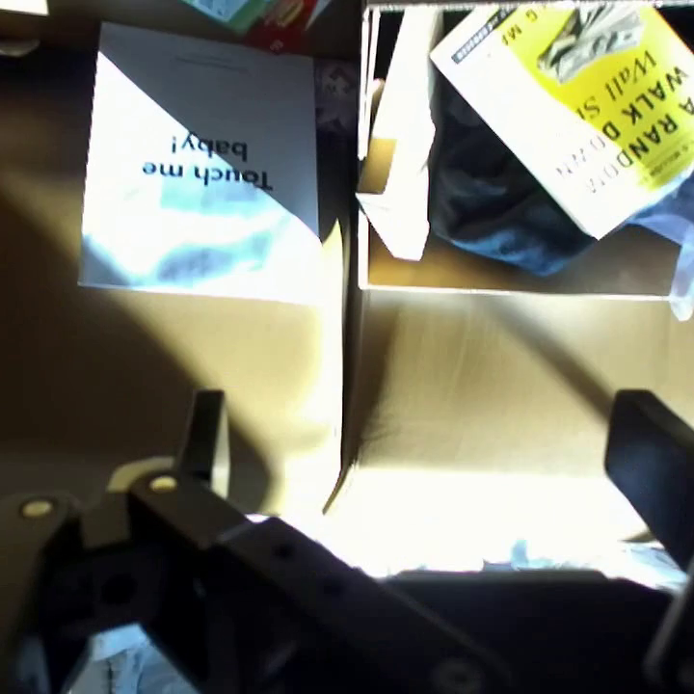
<question>Should a planner that only sees the right half of the picture be able to grasp the dark cloth near (493,213)?</question>
<answer>yes</answer>
<question>Would pulling the dark cloth near (493,213) to the left bring it closer to the centre of the photo?</question>
<answer>yes</answer>
